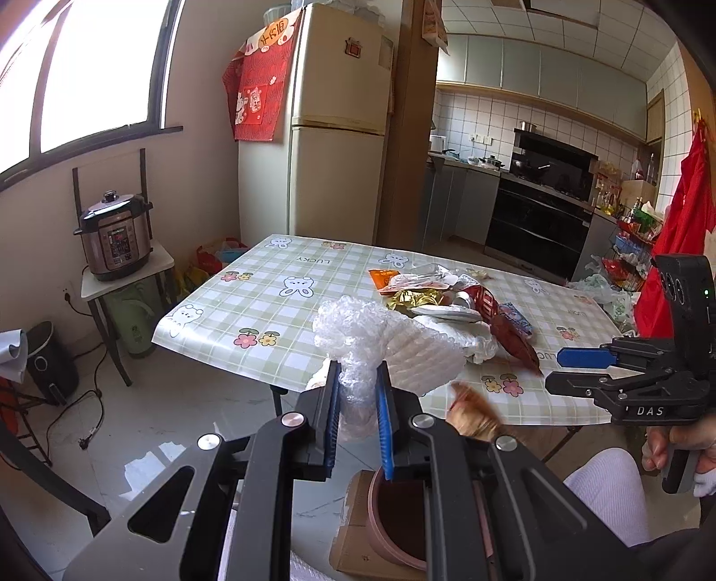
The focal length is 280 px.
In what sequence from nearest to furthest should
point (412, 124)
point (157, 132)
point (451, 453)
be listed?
1. point (451, 453)
2. point (157, 132)
3. point (412, 124)

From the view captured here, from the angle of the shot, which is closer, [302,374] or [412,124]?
[302,374]

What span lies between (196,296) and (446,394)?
546 millimetres

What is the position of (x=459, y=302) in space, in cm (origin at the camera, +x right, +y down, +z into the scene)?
(19.5, 1.0, 49.7)

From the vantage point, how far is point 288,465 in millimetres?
64

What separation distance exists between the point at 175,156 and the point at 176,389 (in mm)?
1014

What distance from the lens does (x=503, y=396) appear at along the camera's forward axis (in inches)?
15.17

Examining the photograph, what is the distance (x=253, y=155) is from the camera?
38.34 inches

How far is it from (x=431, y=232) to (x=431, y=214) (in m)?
0.167

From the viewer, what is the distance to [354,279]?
2.240 ft

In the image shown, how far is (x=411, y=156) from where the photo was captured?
1.213 meters

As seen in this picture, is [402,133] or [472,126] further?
[472,126]

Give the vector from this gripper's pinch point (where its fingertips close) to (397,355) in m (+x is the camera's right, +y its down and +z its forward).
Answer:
(0.022, -0.004, 0.011)

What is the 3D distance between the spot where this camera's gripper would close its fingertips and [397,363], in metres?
0.024

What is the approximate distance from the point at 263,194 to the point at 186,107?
62.8 cm

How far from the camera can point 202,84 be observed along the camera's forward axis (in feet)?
2.757

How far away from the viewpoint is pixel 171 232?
1.093 m

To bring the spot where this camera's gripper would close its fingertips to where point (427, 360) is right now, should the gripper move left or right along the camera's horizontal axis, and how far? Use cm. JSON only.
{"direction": "right", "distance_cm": 4.0}

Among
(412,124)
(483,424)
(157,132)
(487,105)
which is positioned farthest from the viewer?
(487,105)

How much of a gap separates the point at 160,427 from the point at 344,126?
4.166ft

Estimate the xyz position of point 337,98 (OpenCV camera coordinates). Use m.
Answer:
(-0.066, -0.707, 0.793)

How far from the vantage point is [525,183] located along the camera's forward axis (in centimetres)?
189.0

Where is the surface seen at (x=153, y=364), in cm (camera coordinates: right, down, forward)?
(-86.9, 28.7, 92.1)

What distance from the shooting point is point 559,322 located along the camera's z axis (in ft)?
1.937

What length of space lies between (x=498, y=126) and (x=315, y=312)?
2947 millimetres

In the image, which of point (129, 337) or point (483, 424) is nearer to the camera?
point (483, 424)

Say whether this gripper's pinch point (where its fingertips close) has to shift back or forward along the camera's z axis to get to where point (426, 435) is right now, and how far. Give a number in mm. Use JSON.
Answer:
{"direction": "back", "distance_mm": 58}
